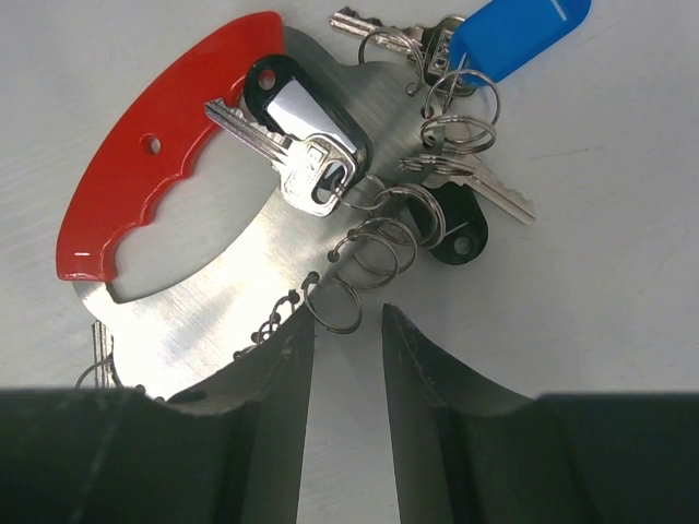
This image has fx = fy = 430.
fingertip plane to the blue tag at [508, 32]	7.0 cm
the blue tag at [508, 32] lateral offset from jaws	right: 5.4 cm
